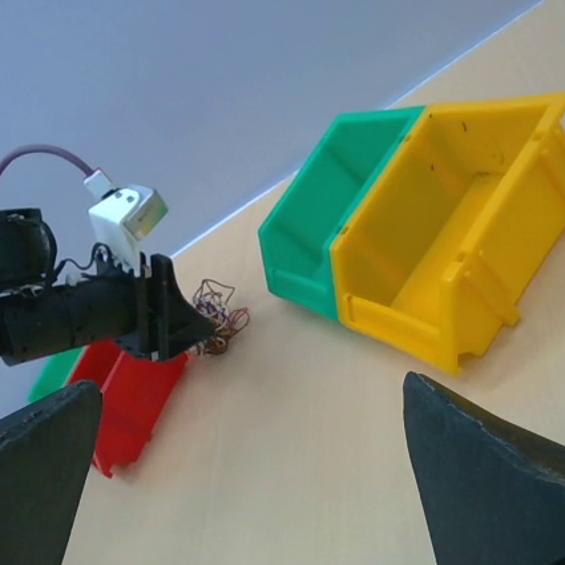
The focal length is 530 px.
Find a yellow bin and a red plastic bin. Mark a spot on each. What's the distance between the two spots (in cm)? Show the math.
Yellow bin: at (439, 253), depth ≈ 42.5 cm
Red plastic bin: at (137, 386), depth ≈ 58.8 cm
Gap in the image plane ≈ 31.2 cm
Depth gap = 58.8 - 42.5 = 16.3 cm
Straight-line distance = sqrt(gap in the image plane^2 + depth gap^2) = sqrt(31.2^2 + 16.3^2) = 35.2 cm
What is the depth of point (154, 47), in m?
0.59
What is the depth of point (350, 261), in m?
0.40
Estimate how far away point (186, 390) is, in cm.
59.7
